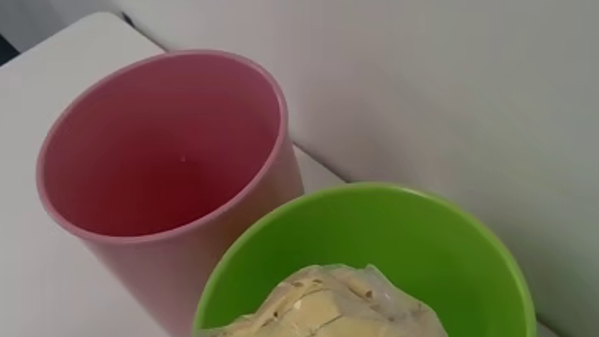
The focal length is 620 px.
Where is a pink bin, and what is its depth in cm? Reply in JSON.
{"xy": [159, 173], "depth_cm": 49.4}
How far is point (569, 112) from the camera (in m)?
0.34
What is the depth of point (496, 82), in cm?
37.3
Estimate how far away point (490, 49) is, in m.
0.36
